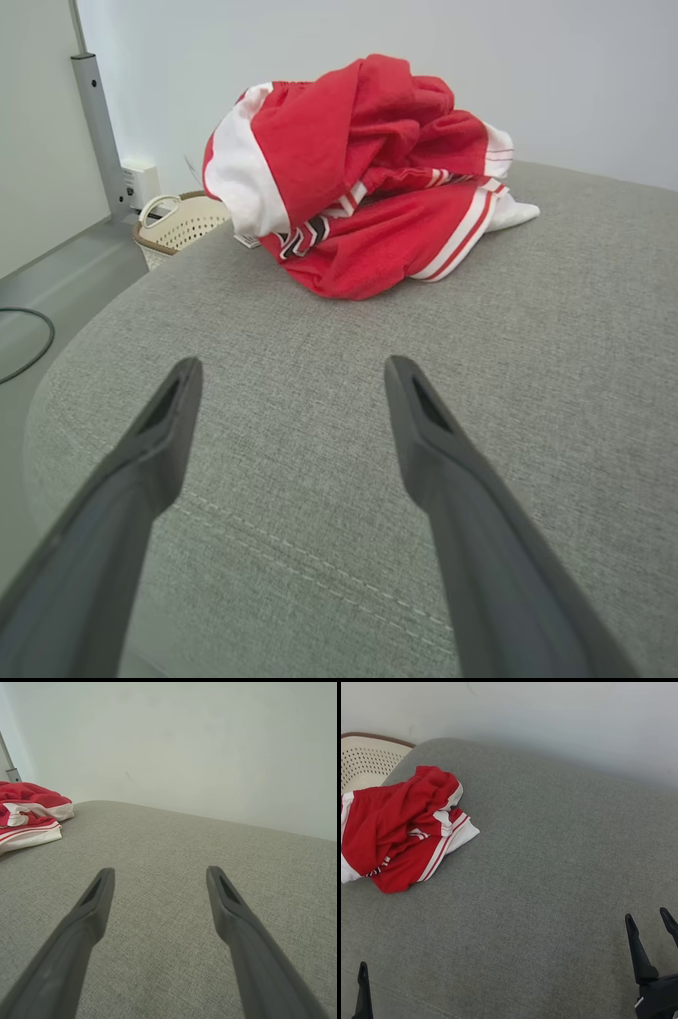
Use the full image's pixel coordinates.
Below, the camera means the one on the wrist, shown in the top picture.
Input: Please check if the garment at (363, 179)'s width goes beyond 6 cm.
Output: Yes.
